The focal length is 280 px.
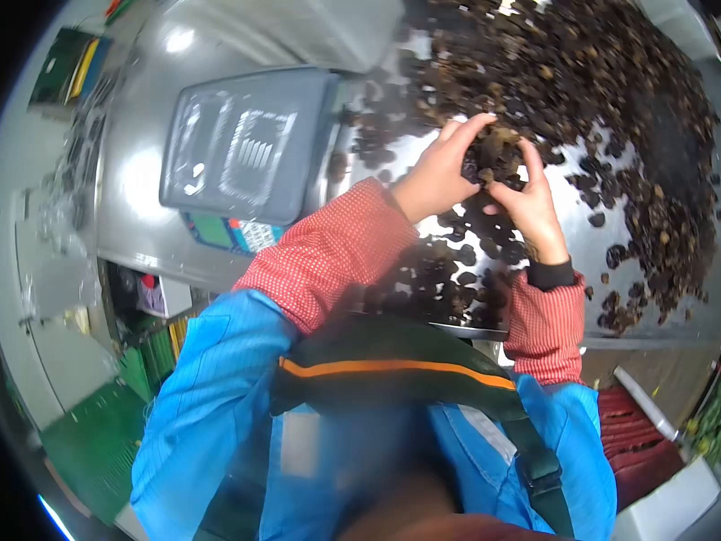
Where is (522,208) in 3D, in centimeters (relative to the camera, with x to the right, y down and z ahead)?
(17.9, -7.1, 26.5)

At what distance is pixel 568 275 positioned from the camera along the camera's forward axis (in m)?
0.260

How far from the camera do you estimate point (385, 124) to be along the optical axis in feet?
1.420

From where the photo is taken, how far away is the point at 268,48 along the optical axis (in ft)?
1.112

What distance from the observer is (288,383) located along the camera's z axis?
0.205m

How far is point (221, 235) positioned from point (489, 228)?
493 mm

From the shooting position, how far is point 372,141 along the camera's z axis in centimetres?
43.5

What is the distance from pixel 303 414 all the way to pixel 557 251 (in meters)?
0.298

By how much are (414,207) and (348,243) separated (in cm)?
7.8

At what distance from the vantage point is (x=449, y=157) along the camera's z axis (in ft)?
0.874

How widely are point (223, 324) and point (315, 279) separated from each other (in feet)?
0.347

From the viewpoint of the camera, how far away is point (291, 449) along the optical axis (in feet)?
0.456

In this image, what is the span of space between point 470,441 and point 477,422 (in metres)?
0.021

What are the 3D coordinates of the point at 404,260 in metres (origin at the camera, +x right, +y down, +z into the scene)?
(0.076, -0.017, 0.475)

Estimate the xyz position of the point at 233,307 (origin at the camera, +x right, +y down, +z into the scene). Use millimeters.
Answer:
(-123, 35, 245)

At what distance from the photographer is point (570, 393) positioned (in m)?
0.227

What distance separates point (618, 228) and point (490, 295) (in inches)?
12.15

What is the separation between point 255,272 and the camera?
11.51 inches
